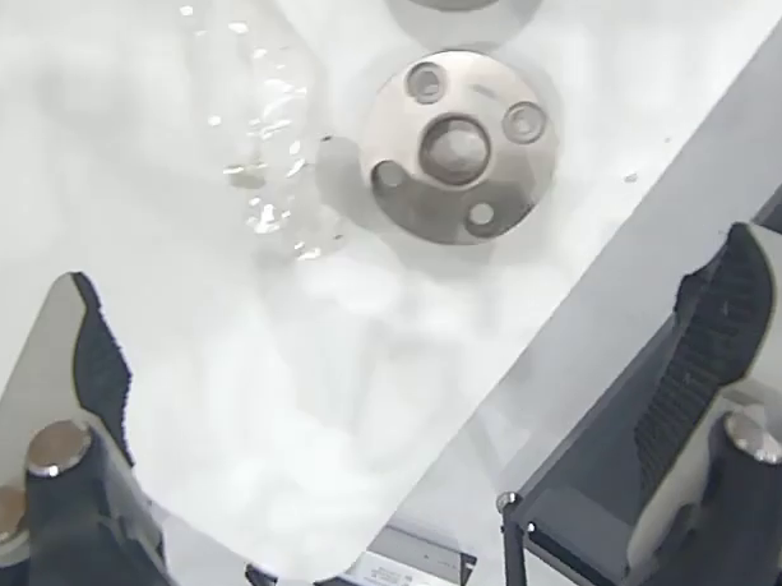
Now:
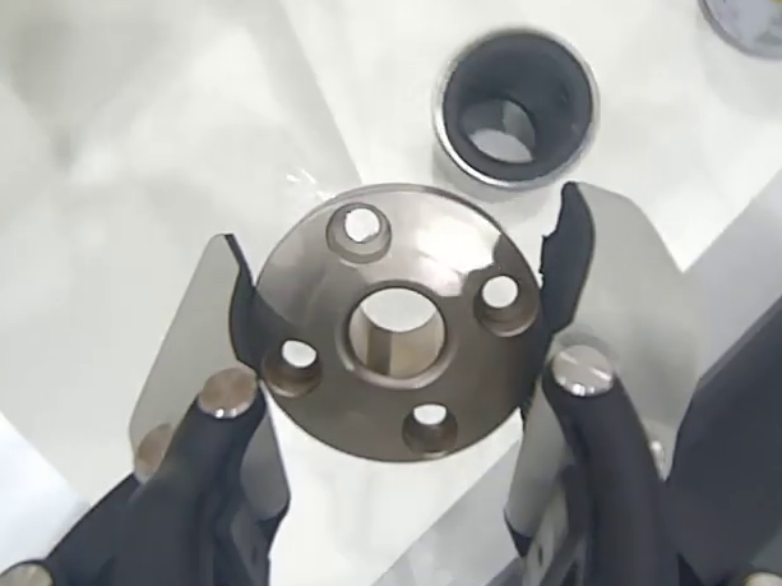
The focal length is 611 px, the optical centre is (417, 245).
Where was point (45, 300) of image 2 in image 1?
out of view
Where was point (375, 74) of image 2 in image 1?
out of view
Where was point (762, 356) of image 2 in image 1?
out of view
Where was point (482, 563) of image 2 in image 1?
[559, 415]
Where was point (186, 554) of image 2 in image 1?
on the gripper
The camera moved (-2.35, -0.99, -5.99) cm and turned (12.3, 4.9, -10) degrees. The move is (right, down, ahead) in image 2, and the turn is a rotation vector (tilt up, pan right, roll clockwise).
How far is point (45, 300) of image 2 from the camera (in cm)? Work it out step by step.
Match in image 1: out of view, so can't triangulate
Estimated depth ≈ 27.0 cm
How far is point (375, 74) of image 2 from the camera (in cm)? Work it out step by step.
Match in image 1: out of view, so can't triangulate
Estimated depth ≈ 26.1 cm
